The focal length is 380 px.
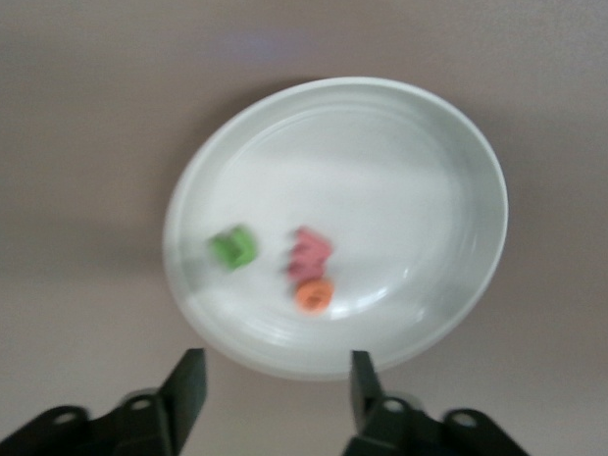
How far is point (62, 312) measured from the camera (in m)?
0.261

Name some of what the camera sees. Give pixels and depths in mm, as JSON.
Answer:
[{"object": "beige plate", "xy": [381, 141], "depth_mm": 217}]

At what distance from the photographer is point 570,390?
13.60 inches

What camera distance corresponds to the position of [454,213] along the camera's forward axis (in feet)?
0.784

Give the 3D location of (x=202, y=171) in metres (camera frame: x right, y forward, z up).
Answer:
(-0.054, 0.200, 0.030)

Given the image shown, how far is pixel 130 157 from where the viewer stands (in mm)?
216

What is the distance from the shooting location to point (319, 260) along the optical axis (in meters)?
0.249

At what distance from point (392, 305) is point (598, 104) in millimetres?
177

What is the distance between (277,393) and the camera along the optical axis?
1.038ft

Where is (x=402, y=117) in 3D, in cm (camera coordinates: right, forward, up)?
(5.4, 20.7, 6.1)

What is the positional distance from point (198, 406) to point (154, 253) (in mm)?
125

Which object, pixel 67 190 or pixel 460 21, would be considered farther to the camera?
pixel 67 190

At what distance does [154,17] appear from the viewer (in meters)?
0.185

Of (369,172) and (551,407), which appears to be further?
(551,407)

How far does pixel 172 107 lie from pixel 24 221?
0.387ft

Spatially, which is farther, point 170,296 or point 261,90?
point 170,296

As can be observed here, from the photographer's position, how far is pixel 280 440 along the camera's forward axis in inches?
13.64

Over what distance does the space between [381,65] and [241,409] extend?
0.940 feet
